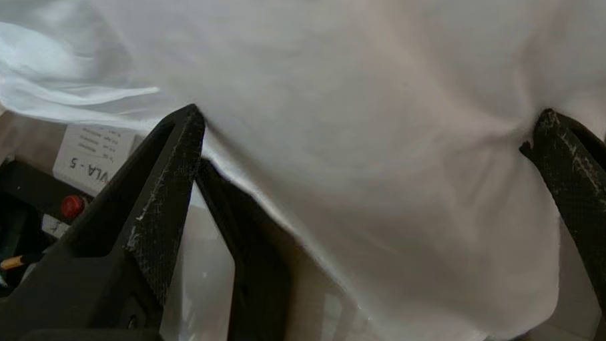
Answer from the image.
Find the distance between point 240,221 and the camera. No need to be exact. ~56 centimetres
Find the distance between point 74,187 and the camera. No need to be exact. ~56 centimetres
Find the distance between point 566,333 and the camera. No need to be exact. ~59 centimetres
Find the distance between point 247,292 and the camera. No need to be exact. ~53 centimetres
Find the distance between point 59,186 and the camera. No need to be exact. ~57 centimetres
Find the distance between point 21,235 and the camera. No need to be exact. ~59 centimetres
